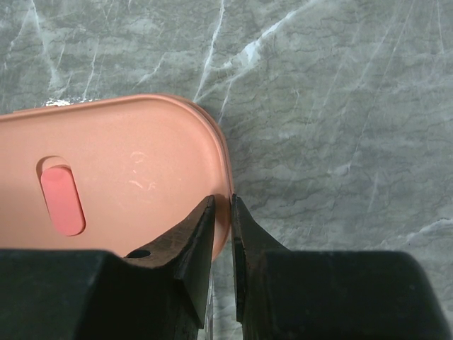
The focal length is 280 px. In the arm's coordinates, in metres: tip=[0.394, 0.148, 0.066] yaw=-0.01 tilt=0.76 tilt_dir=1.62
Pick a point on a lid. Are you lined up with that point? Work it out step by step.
Lid: pixel (102, 173)
Spot straight below the gripper: (221, 203)
Error right in the picture ≈ -0.064 m
Error up in the picture ≈ 0.015 m
Picture right, in the arm's axes = (cos(yaw), sin(yaw)) = (cos(-0.01), sin(-0.01)) = (1.000, -0.010)
Picture up, in the arm's axes = (-sin(yaw), cos(yaw)) = (0.010, 1.000)
Move = error right · picture right + error up · picture up = -0.064 · (1.000, -0.010) + 0.015 · (0.010, 1.000) = (-0.064, 0.016) m
New position = tip + move = (0.394, 0.148) + (-0.064, 0.016) = (0.330, 0.164) m
Length of the move = √((-0.064)² + 0.016²) = 0.066 m
Lined up (within 0.02 m)? 0.066 ≥ 0.02, so no
